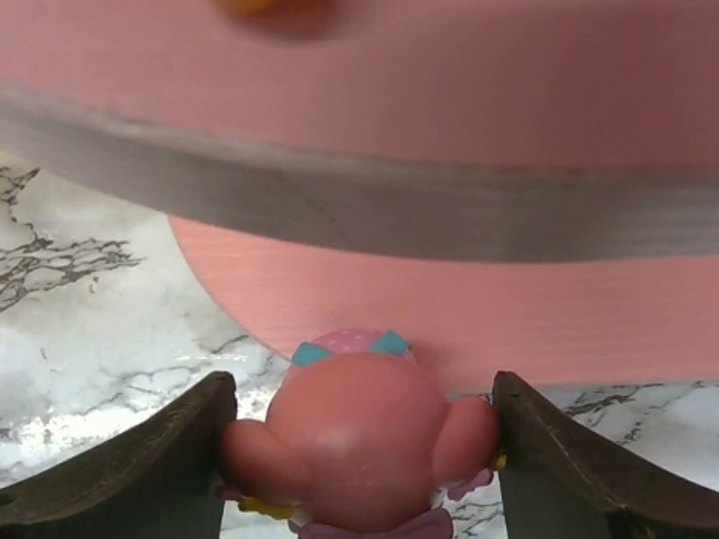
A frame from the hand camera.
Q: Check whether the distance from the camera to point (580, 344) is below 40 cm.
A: Yes.
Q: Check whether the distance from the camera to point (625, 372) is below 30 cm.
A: Yes.
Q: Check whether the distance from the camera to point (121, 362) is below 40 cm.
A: Yes.
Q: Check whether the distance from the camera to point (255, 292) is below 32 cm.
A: Yes.
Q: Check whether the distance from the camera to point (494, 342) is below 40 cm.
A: Yes.
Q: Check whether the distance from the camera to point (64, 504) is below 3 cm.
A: No.
